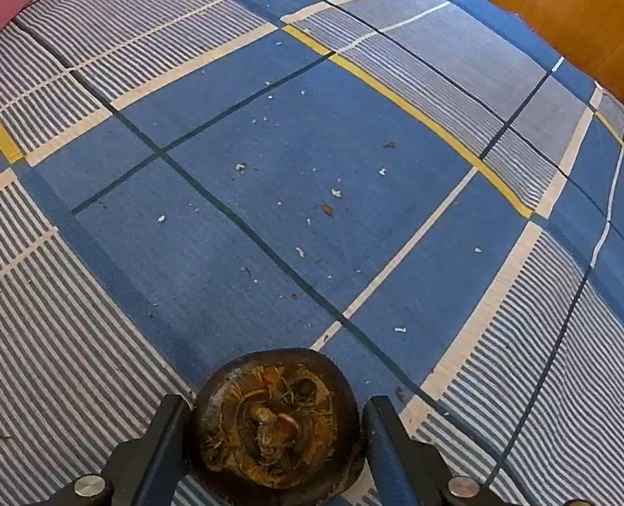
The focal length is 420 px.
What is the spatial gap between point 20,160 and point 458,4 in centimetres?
31.9

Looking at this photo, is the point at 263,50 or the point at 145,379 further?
the point at 263,50

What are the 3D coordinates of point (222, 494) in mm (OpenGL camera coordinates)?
(-23, -63, -96)

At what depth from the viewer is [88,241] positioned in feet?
0.437

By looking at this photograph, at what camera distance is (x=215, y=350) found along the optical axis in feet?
0.416

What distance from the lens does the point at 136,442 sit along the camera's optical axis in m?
0.087

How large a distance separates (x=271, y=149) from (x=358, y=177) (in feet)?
0.123

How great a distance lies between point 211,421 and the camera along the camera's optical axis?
10.1 cm

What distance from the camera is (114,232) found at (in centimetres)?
13.7

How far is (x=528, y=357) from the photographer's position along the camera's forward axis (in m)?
0.149

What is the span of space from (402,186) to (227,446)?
0.411 ft

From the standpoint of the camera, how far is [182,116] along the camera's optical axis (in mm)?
169

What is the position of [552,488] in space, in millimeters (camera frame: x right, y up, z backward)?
(96, -88, -125)

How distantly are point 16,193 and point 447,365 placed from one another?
0.176 metres

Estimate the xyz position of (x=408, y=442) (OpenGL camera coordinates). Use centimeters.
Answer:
(2.4, -4.5, -9.2)

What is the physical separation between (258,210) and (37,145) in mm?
100

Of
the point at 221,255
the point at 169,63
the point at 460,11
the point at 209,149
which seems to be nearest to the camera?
the point at 221,255

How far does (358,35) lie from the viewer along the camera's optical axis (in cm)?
22.4

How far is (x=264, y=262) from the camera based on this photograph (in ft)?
0.476

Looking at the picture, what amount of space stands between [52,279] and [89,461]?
2.46 inches

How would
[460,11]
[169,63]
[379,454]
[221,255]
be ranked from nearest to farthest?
[379,454]
[221,255]
[169,63]
[460,11]

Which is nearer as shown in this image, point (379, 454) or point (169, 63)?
point (379, 454)

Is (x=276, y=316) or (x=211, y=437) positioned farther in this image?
(x=276, y=316)
